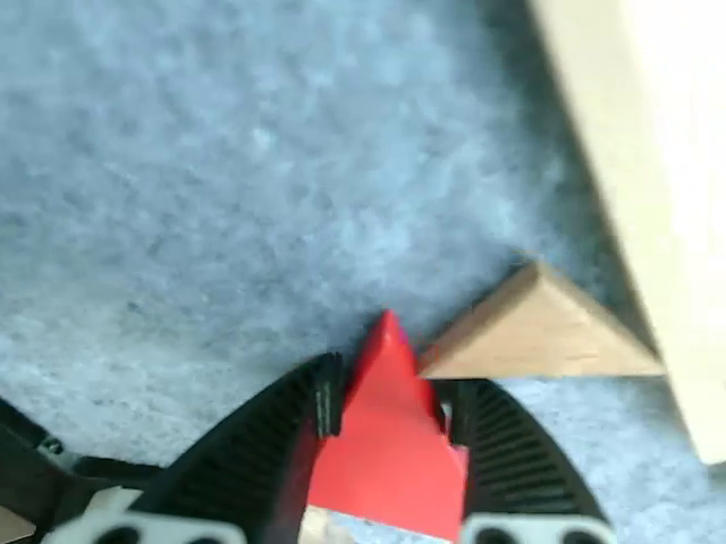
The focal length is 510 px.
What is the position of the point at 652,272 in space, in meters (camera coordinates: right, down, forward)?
(0.046, 0.000, 0.085)

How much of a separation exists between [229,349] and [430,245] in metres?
0.057

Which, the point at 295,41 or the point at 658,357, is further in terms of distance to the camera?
the point at 658,357

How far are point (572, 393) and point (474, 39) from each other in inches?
3.29

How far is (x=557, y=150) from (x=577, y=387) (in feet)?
0.201

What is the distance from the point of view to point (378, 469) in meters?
0.141

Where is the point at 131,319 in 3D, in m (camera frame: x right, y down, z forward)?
(-0.055, 0.011, 0.117)

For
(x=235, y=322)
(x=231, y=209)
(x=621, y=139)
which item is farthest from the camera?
(x=235, y=322)

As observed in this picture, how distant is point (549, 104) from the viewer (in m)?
0.075

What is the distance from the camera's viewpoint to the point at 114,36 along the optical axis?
0.243ft

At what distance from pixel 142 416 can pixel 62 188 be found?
0.253 feet

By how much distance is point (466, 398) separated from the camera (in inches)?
4.31

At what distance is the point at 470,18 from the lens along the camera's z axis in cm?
6.8

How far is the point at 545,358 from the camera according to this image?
10.3 cm

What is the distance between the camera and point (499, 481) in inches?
3.43

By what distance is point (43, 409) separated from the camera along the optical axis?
0.484ft

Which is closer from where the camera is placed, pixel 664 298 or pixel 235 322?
pixel 664 298

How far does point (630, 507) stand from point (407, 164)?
0.424 feet

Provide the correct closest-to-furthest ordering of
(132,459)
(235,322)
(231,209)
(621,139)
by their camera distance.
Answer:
(621,139)
(231,209)
(235,322)
(132,459)

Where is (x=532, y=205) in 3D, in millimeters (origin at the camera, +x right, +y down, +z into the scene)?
(27, -11, 87)

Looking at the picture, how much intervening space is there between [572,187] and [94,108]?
7.8 centimetres

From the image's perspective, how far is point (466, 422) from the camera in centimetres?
10.5
